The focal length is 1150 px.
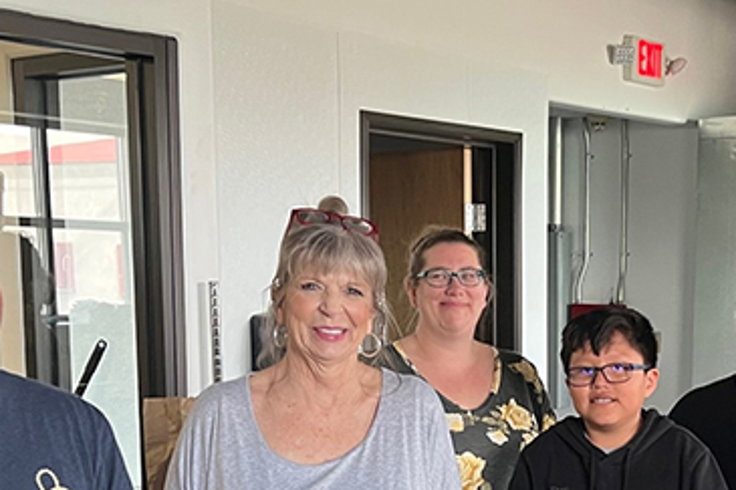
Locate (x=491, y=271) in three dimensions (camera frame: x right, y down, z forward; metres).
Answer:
(0.52, 0.11, 4.86)

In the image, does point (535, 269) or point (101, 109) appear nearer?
point (101, 109)

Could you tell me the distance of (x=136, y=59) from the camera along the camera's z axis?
3.56 m

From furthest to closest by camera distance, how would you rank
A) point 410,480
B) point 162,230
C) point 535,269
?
point 535,269
point 162,230
point 410,480

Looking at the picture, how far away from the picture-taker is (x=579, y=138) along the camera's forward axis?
6274 millimetres

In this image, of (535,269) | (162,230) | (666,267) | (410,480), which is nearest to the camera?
(410,480)

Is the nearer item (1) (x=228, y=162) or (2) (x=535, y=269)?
(1) (x=228, y=162)

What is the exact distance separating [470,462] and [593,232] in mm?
4033

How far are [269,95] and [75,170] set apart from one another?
25.6 inches

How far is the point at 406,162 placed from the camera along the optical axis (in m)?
5.27

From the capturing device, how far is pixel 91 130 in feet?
12.1

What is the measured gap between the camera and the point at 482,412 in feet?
8.40

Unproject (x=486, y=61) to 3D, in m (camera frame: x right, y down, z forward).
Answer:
(0.49, -0.73, 4.72)

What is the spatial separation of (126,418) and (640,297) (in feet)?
11.1

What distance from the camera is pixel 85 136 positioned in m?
3.69

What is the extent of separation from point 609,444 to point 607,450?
1 centimetres

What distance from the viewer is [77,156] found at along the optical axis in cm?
373

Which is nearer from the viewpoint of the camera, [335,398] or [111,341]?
[335,398]

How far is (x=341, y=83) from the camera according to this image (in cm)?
414

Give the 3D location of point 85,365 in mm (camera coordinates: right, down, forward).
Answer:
(-862, 385, 3749)

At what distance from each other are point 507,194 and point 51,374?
201cm

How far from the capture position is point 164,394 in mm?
3607

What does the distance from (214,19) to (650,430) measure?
2247mm
